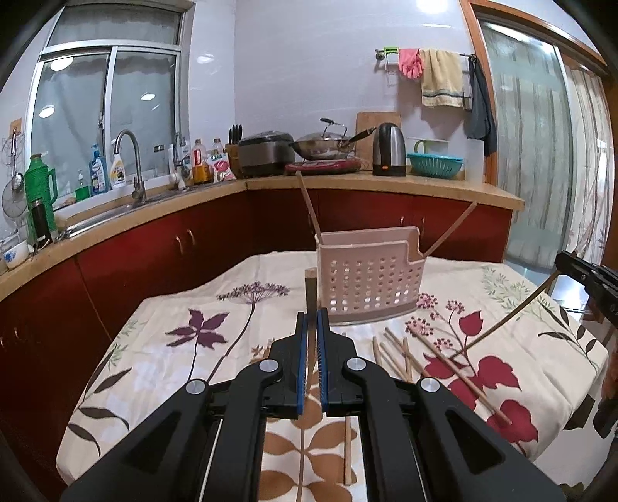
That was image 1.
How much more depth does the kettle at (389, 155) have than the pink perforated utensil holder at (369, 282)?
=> Roughly 483 mm.
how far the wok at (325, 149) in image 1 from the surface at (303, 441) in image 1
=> Roughly 1079 mm.
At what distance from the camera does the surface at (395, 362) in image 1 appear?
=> Roughly 308 mm.
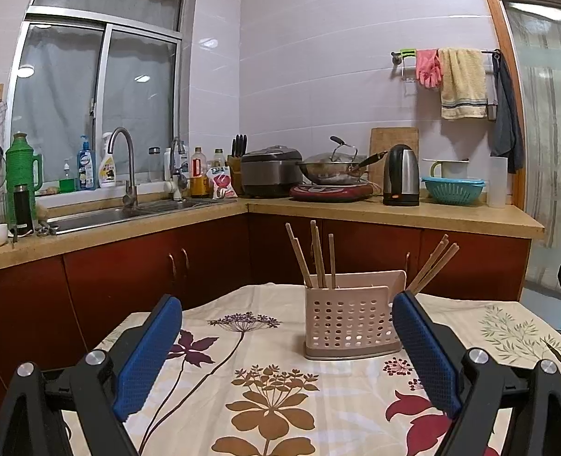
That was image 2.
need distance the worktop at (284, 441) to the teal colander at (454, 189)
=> Roughly 1057 mm.
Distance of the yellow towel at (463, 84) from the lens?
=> Roughly 979 mm.
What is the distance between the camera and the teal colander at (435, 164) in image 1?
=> Roughly 887 mm.
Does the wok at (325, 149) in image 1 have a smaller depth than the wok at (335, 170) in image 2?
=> Yep.
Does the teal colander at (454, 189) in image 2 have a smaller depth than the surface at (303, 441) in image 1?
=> Nope.
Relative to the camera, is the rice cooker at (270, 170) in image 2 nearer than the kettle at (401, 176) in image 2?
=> Nope.
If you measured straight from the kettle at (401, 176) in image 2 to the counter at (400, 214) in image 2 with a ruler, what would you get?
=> Roughly 205 mm.
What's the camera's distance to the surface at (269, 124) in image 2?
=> Roughly 1779 mm.
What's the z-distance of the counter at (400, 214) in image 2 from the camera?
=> Roughly 851 mm.
